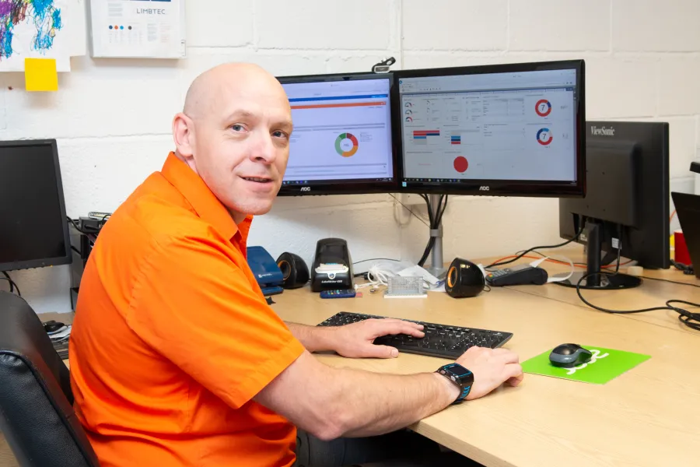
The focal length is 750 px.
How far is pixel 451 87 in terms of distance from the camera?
210cm

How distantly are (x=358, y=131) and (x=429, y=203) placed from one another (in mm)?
365

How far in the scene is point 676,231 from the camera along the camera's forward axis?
257cm

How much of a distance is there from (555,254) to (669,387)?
132 cm

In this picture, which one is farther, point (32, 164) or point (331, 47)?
point (331, 47)

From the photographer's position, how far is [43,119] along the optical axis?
6.56 ft

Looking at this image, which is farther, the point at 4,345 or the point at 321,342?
the point at 321,342

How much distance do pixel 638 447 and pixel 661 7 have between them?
2525mm

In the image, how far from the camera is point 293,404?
45.8 inches

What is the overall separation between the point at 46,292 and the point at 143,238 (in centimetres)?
103

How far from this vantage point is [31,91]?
197cm

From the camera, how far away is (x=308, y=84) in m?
2.21

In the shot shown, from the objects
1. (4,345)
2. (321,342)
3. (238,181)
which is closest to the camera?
(4,345)

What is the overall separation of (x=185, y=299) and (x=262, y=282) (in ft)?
3.39

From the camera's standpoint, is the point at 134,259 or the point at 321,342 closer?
the point at 134,259

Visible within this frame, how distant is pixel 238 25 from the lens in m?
2.23

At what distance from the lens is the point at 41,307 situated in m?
2.05

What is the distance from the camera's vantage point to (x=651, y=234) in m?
2.07

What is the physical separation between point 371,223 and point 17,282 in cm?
111

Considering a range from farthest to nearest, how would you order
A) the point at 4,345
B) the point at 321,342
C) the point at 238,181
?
the point at 321,342 → the point at 238,181 → the point at 4,345

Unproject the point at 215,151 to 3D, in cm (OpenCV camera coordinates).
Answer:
(-24, -15, 135)

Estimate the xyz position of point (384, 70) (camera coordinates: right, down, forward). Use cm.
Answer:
(10, -49, 225)

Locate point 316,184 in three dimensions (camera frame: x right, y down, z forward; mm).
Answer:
(-99, -146, 2256)
